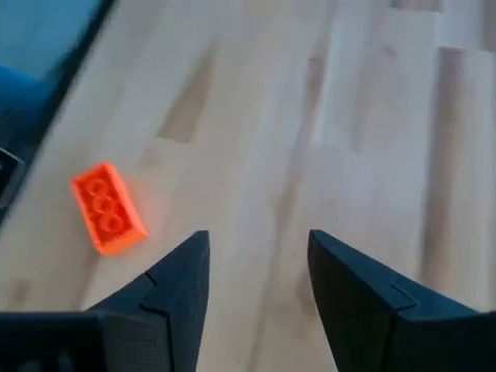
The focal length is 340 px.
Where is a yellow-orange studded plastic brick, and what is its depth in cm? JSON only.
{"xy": [113, 220], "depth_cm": 24.3}
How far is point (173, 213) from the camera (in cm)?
25.6
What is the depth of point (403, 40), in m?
0.288
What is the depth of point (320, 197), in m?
0.246
